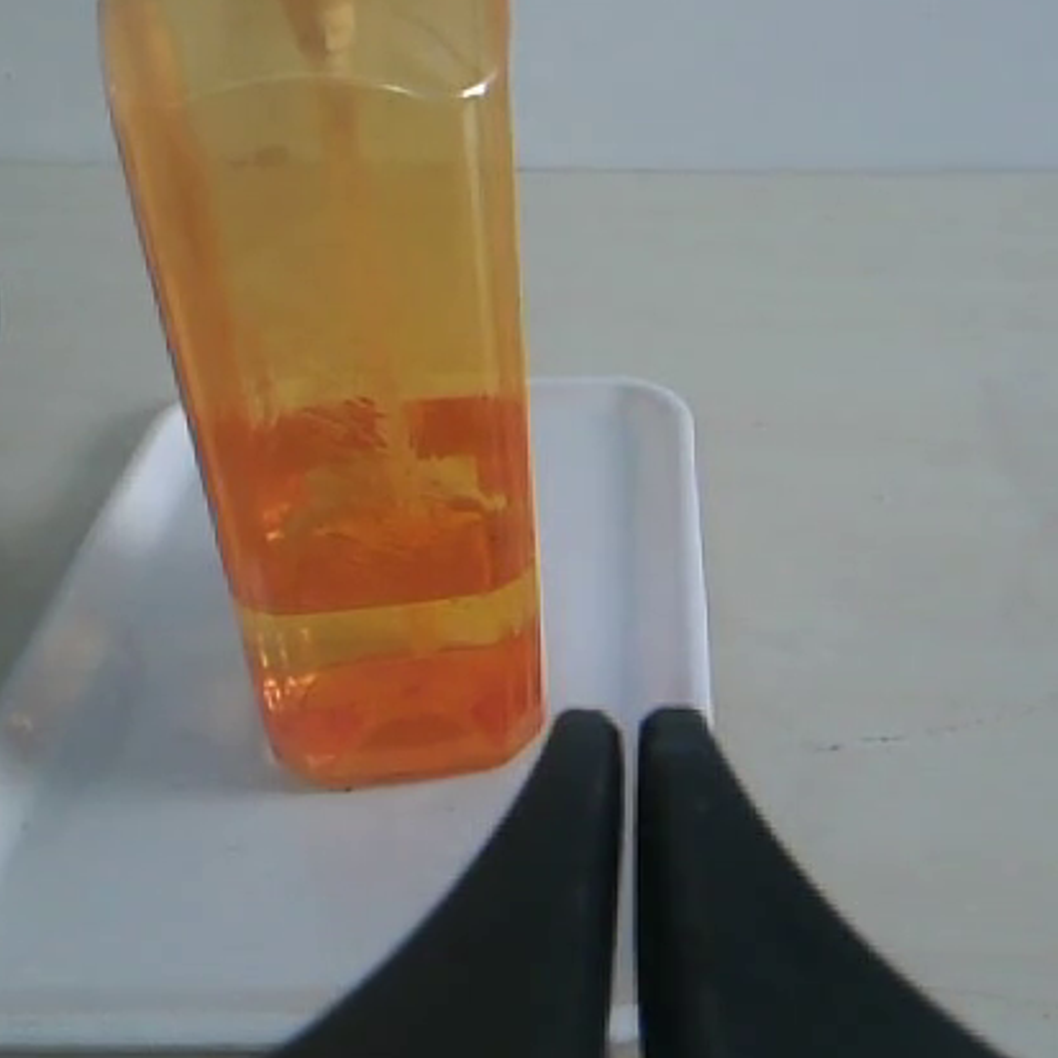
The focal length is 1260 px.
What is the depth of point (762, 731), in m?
0.350
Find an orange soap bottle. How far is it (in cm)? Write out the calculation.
Location: (359, 411)
Endpoints: (169, 347), (517, 329)
Span in pixels = √((517 - 169)² + (347 - 329)²) = 348 px
Actual span ≈ 7.1 cm
Depth = focal length × actual span / span in pixels = 1260 × 7.1 / 348 = 25.7 cm
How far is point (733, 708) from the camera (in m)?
0.358
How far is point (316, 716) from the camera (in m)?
0.320
